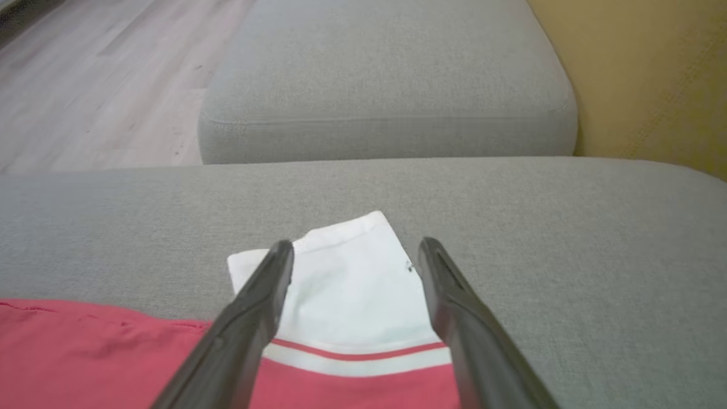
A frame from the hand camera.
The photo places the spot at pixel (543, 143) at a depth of 431 mm.
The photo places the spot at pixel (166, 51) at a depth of 1319 mm.
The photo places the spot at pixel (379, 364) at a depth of 183 mm.
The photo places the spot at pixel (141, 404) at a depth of 175 mm.
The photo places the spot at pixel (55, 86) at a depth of 1232 mm.
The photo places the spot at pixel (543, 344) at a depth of 198 mm.
